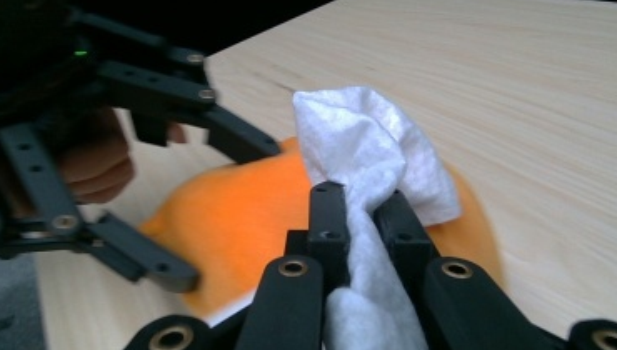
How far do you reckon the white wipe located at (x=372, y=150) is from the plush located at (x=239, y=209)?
approximately 4.5 centimeters
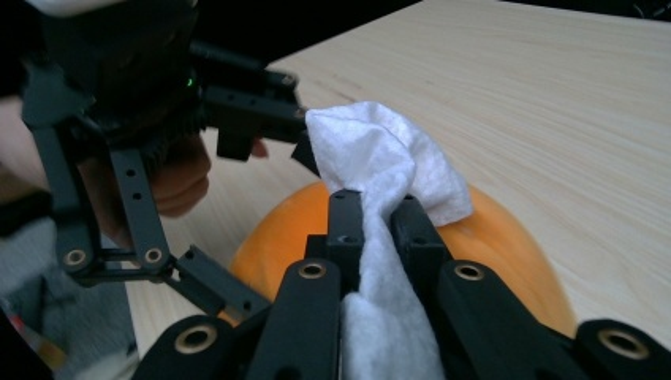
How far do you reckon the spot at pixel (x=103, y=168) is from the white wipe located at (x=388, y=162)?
approximately 11.5 centimeters
